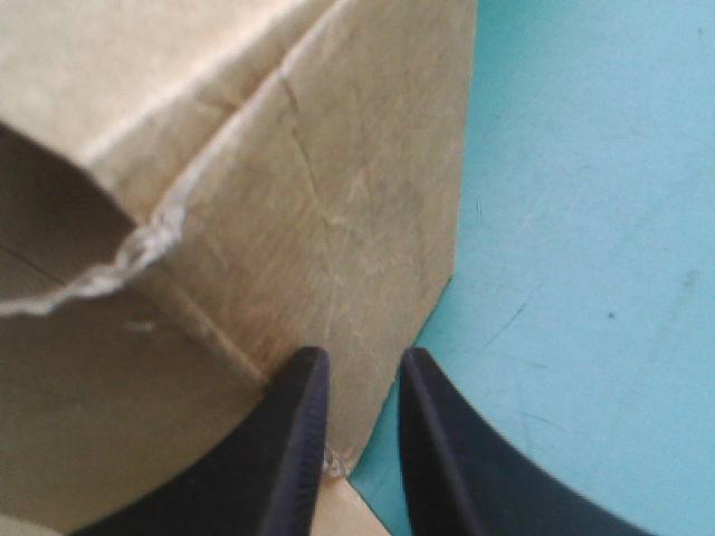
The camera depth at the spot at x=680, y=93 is 10.9 inches.
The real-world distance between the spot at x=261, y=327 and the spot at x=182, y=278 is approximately 1.1 inches.
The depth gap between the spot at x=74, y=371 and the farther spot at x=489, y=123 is 7.7 inches.
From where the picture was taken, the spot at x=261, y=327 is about 4.1 inches away.
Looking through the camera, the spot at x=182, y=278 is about 3.1 inches away.
